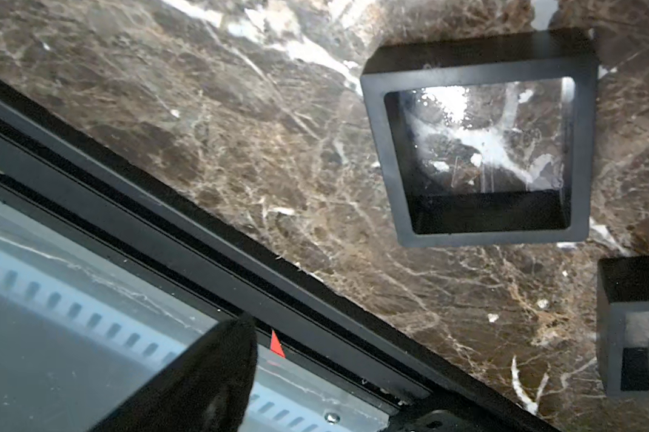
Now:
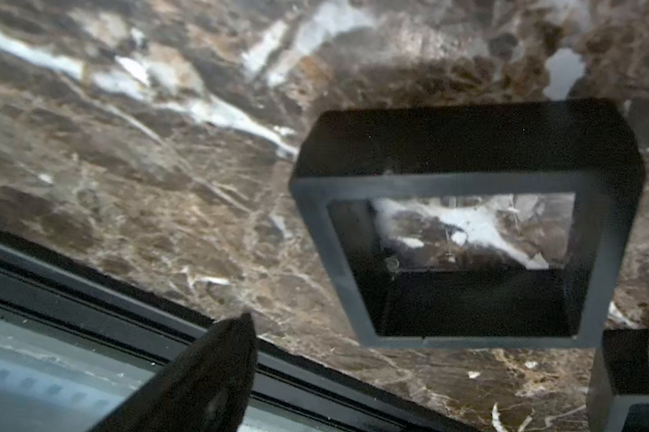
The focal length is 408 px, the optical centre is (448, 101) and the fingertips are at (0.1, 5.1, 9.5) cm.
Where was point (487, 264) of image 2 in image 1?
[498, 185]
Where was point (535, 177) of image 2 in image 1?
[523, 67]
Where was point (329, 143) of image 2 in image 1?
[384, 56]
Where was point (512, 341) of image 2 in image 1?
[518, 235]
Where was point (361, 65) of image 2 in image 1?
[406, 8]
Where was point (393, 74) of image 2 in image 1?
[428, 14]
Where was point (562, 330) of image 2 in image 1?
[559, 225]
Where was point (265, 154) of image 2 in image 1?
[336, 85]
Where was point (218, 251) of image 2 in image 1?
[290, 179]
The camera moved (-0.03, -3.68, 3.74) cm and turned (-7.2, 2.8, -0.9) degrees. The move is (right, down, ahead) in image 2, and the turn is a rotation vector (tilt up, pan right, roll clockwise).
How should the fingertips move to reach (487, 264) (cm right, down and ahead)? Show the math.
In image 1: (498, 185)
Lens distortion: small
With the camera's turn undone = (498, 185) rotated by (7.2, -2.8, 0.9) degrees = (476, 133)
Parallax in y = 133 − 264 = -131 px
Pixels from centre = 133 − 101 = 32 px
Depth = (focal length × move down − pixels from centre × move ahead) / parallax = (408 × (-3.68) − 32 × 3.74) / (-131) = (-1501.44 − 119.68) / (-131) = -1621.12 / (-131) = 12.4 cm
Right of the camera ≈ 1.2 cm
Down from the camera ≈ 4.6 cm
Offset = (right, down, depth) − fingertips = (1.2, 4.6, 12.4) − (0.1, 5.1, 9.5) = (1.1, -0.5, 2.9) cm
Is that point where the fingertips would close? no
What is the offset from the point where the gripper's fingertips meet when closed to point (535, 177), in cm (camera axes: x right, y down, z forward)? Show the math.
In image 1: (523, 67)
Lens distortion: small
With the camera's turn undone = (523, 67) rotated by (7.2, -2.8, 0.9) degrees = (505, 16)
Parallax in y = 16 − 177 = -161 px
Pixels from centre = 16 − 101 = -85 px
Depth = (focal length × move down − pixels from centre × move ahead) / parallax = (408 × (-3.68) − (-85) × 3.74) / (-161) = (-1501.44 − (-317.9)) / (-161) = -1183.54 / (-161) = 7.4 cm
Right of the camera = (x − centre x) × depth / focal length = (535 − 448) × 7.4 / 408 = 1.6 cm
Down from the camera = (y − centre y) × depth / focal length = (177 − 101) × 7.4 / 408 = 1.4 cm
Offset = (right, down, depth) − fingertips = (1.6, 1.4, 7.4) − (0.1, 5.1, 9.5) = (1.5, -3.7, -2.1) cm
Is that point where the fingertips would close? no
